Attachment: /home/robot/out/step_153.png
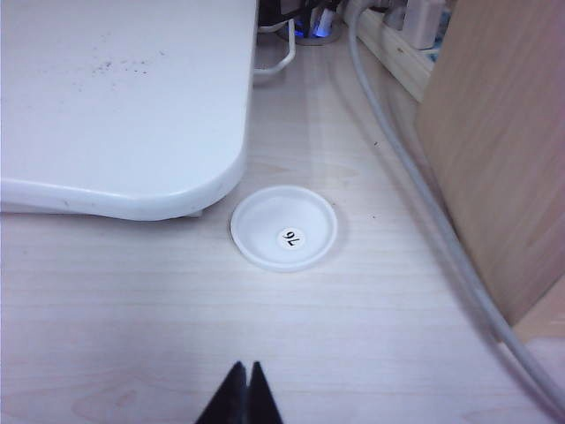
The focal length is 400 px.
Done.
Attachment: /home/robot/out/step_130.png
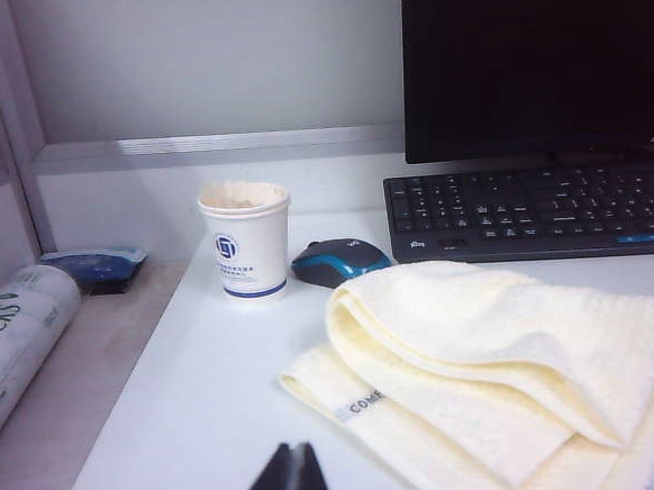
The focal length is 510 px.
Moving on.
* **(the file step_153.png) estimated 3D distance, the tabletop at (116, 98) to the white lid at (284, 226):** 13.6 cm
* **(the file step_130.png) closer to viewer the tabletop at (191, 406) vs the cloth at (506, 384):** The cloth
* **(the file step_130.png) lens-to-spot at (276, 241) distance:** 41.5 cm
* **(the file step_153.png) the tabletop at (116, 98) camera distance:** 25.7 cm
